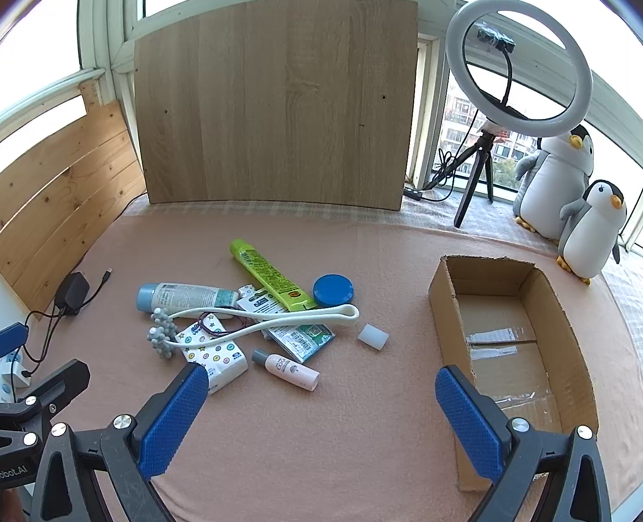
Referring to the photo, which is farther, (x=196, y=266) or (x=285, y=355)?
(x=196, y=266)

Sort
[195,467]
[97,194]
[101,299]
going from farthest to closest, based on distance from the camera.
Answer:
[97,194]
[101,299]
[195,467]

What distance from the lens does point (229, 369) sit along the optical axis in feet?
0.769

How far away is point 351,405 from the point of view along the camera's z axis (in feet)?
0.756

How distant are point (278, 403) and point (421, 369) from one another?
0.505ft

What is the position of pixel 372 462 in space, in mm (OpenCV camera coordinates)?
(46, 179, 188)

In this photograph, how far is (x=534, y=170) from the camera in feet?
1.396

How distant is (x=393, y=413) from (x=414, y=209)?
37.7 centimetres

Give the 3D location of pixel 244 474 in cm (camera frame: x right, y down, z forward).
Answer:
(-7.0, 18.9, 17.7)

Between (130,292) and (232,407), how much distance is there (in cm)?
25.0

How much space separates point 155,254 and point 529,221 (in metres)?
0.748

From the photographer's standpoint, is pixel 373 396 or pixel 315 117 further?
pixel 315 117

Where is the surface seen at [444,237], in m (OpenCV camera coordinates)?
(0.208, -0.044, 0.424)

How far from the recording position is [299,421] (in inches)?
8.61

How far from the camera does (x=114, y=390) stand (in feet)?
0.725

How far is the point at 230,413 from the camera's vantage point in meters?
0.221

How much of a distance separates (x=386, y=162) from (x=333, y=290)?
0.254 m

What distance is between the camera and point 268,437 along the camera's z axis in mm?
206

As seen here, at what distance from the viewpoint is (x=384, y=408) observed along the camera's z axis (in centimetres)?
22.7

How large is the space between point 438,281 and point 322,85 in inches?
13.81

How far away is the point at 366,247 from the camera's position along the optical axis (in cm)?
39.9

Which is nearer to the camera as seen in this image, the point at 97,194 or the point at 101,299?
the point at 101,299

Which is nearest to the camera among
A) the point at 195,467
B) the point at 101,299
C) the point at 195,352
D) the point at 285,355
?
the point at 195,467
